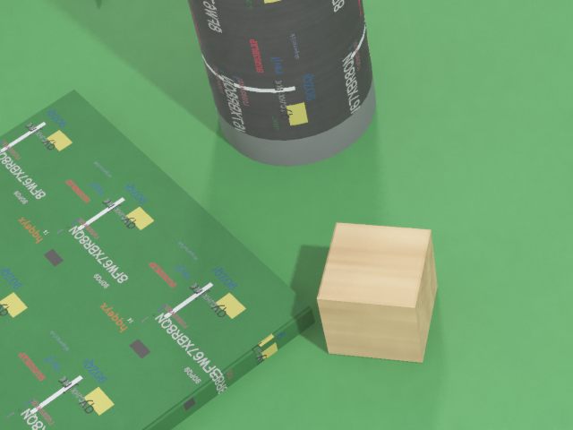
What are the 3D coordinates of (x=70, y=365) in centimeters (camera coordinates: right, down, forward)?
(-7.6, 5.2, 52.2)

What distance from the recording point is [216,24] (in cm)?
53.2

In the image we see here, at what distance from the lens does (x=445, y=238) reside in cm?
54.6

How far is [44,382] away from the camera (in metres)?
0.52

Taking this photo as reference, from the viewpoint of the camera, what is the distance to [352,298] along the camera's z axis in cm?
49.3

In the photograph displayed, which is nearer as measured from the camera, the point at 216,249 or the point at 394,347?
the point at 394,347

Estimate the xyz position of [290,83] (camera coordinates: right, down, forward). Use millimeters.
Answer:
(1, -48, 545)

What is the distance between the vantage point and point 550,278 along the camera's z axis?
52.7 centimetres

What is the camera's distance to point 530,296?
0.52m

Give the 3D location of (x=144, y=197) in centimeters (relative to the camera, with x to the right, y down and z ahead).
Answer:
(-5.4, -0.7, 56.8)

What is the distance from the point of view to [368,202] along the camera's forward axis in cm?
56.2

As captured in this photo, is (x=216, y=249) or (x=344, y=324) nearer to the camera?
(x=344, y=324)

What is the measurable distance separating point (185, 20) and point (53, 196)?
0.370 feet

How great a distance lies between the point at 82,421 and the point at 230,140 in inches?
5.41

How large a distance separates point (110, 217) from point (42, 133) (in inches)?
2.25

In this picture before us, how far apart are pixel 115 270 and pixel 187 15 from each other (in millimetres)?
146

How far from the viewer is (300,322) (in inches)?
20.61

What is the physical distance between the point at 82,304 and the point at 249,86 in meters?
0.10

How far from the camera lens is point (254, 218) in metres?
0.56

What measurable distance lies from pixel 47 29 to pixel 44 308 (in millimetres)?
162

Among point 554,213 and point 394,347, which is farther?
point 554,213
